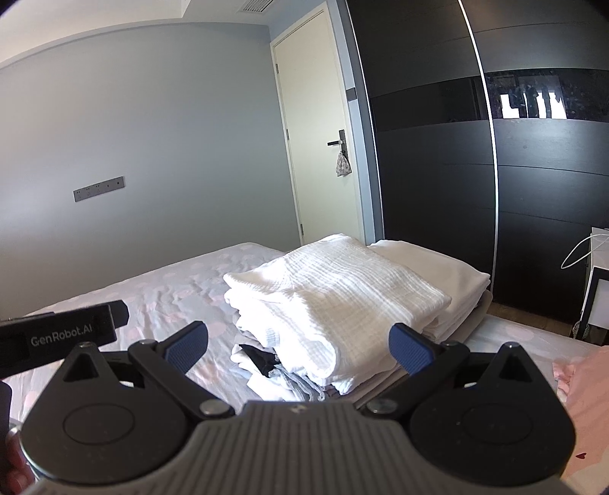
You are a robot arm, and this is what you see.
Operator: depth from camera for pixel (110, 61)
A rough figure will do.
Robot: 148 cm
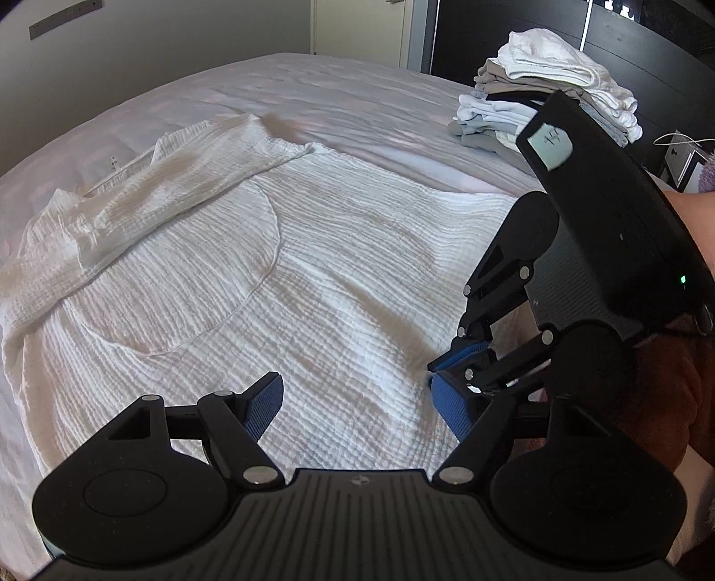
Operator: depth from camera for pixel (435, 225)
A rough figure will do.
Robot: 33 cm
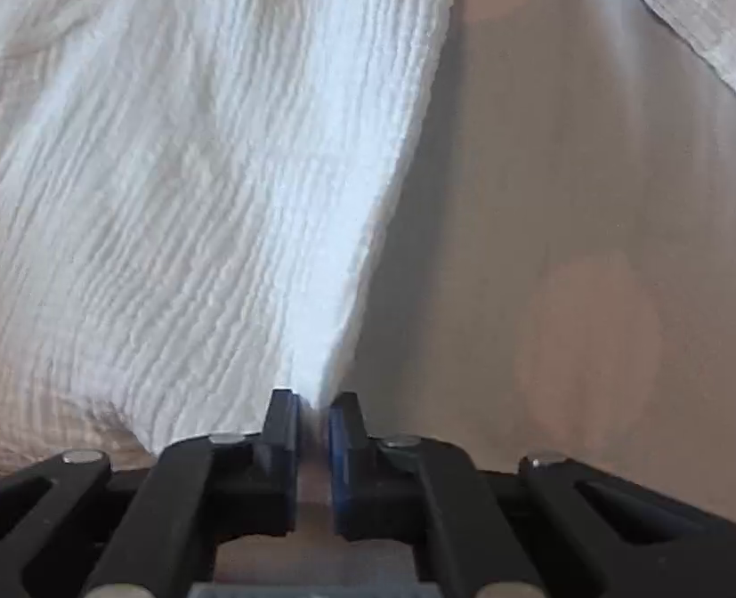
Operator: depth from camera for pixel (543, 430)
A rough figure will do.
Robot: 24 cm
